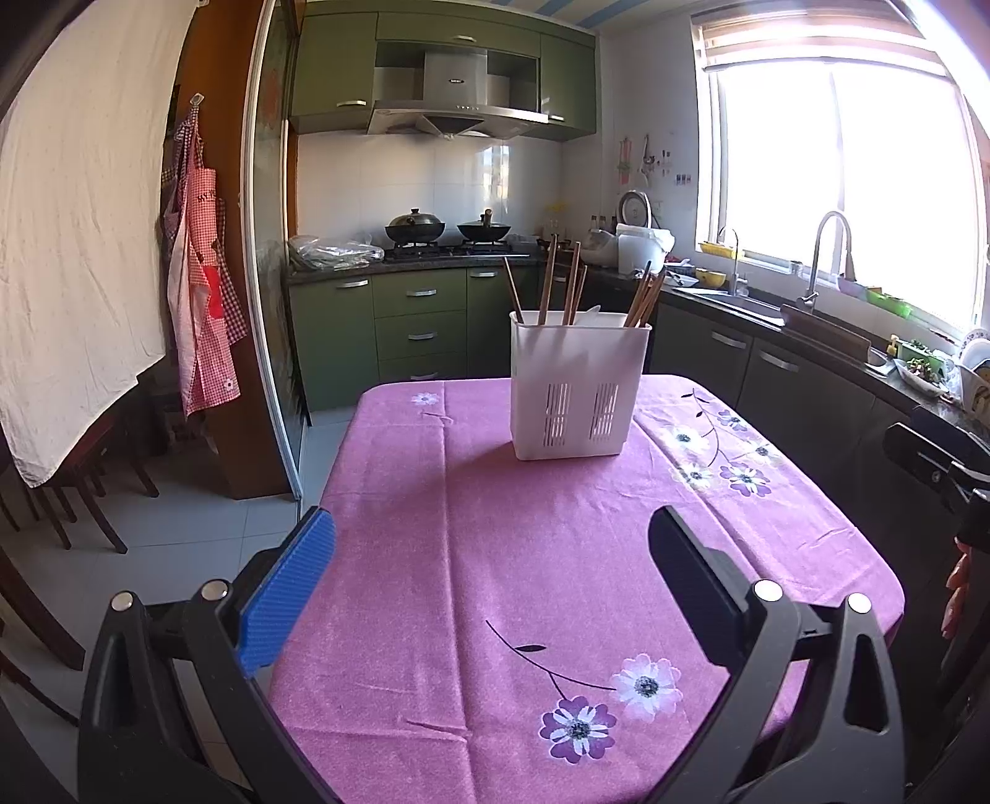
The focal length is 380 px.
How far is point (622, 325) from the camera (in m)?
0.405
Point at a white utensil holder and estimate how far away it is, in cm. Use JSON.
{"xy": [575, 378], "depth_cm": 38.0}
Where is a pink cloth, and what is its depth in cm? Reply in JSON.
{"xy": [403, 699], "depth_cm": 18.4}
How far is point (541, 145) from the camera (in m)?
2.129
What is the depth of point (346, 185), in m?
1.821
